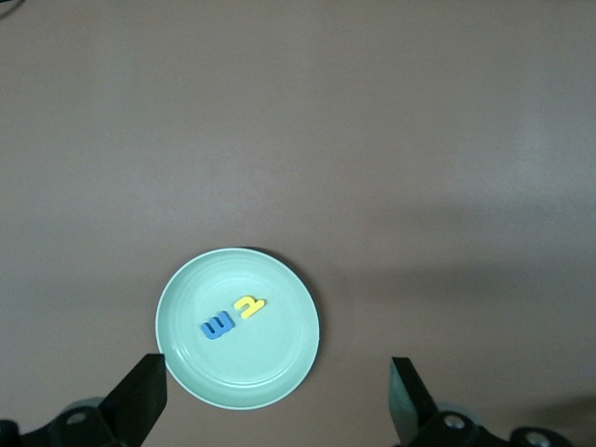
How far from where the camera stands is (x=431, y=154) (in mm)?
450

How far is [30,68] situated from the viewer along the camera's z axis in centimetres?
48.6

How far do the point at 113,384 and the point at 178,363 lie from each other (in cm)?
10.5

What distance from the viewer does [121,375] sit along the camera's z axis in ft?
1.630

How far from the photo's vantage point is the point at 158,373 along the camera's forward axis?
142 mm

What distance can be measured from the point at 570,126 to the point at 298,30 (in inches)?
13.25

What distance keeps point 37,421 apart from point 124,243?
277mm

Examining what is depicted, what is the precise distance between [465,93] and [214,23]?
31.2 centimetres

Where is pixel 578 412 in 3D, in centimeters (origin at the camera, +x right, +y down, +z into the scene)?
(34.2, 23.0, 45.1)

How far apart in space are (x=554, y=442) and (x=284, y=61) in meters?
0.451

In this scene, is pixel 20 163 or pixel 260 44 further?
pixel 20 163

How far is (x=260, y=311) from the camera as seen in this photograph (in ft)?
1.549

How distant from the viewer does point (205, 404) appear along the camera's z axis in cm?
48.9

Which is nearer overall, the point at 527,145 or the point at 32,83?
the point at 527,145

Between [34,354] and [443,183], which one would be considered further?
[34,354]

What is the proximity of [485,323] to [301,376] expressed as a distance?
0.231 metres

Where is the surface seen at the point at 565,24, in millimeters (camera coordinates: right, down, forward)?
(304, -227, 431)

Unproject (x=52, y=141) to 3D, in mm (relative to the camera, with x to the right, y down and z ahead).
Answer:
(-313, -104, 488)

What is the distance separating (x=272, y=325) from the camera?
0.472 meters

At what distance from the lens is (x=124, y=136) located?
0.480m

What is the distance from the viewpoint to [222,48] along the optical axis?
465mm
